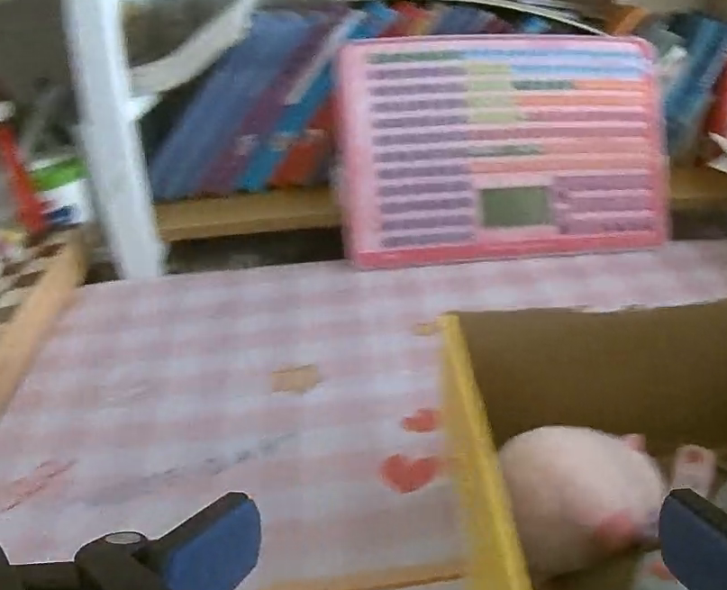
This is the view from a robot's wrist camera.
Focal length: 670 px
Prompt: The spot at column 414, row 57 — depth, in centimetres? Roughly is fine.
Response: It's roughly 62 centimetres from the lens.

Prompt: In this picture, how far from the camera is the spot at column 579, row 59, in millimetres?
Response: 623 millimetres from the camera.

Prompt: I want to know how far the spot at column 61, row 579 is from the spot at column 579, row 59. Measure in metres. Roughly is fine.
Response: Roughly 0.66 metres in a straight line.

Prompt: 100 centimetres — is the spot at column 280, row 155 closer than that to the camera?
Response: yes

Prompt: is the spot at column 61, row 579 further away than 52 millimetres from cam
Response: yes

